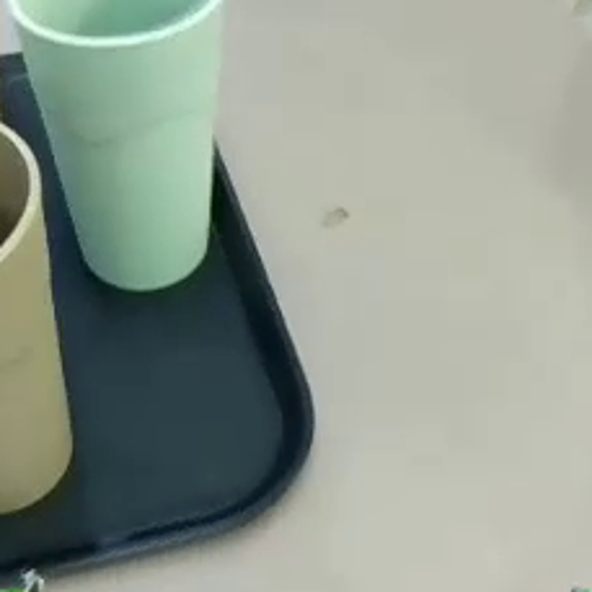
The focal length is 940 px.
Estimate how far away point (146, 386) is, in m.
0.428
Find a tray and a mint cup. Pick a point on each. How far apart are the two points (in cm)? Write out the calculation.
Tray: at (187, 378), depth: about 43.1 cm
Mint cup: at (117, 9), depth: about 39.6 cm
Offset across the image: about 16.9 cm
Depth offset = 43.1 - 39.6 = 3.5 cm
Distance = sqrt(offset across the image^2 + depth offset^2) = sqrt(16.9^2 + 3.5^2) = 17.3 cm
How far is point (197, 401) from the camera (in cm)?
42.4
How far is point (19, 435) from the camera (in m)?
0.343
